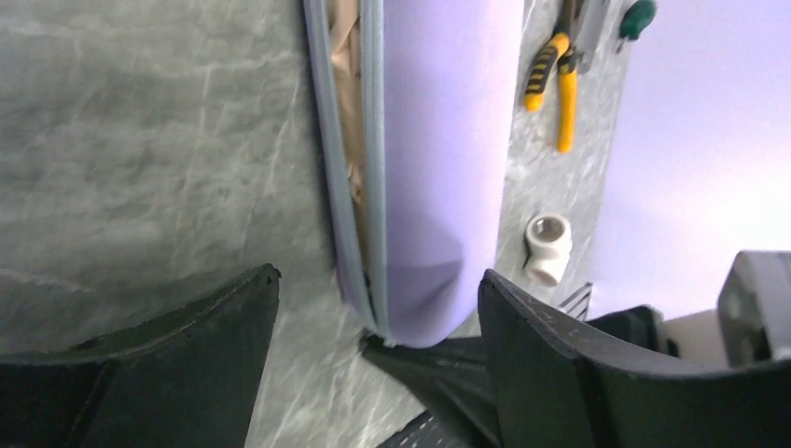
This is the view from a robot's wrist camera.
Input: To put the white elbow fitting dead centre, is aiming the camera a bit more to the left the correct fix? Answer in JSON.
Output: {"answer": "no"}
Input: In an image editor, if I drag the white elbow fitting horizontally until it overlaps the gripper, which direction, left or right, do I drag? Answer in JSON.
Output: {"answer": "left"}
